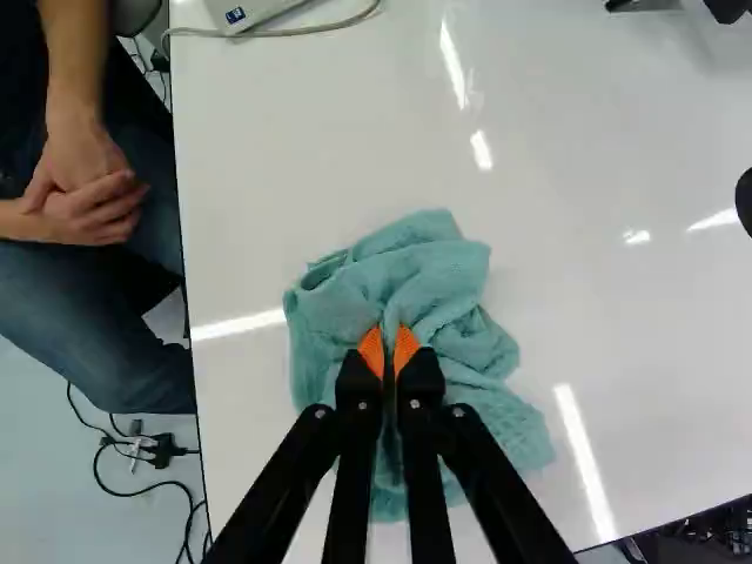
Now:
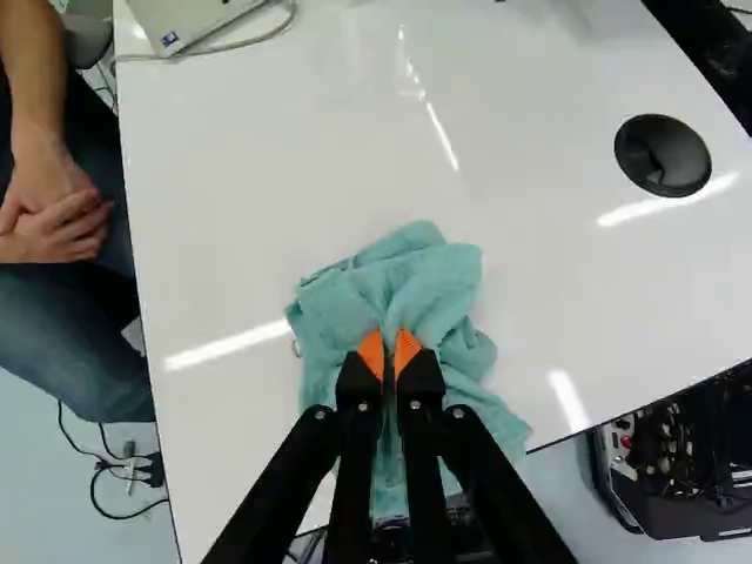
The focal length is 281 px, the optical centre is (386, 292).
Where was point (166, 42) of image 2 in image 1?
[231, 19]
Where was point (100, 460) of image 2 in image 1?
[106, 435]
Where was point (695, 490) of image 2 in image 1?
[709, 534]
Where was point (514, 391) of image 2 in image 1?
[611, 470]
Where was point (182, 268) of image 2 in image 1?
[239, 284]
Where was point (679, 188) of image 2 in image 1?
out of view
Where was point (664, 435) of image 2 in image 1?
hidden
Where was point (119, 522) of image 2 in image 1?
[120, 499]
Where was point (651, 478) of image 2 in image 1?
hidden
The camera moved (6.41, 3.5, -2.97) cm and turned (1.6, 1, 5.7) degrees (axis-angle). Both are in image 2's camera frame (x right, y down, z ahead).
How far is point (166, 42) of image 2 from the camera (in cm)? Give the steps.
Same point in image 1: (231, 19)
Lens distortion: too large to triangulate
Depth by eye ≈ 30.9 cm
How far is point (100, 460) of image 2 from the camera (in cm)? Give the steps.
Same point in image 1: (106, 435)
Lens distortion: too large to triangulate
Depth by eye ≈ 95.5 cm
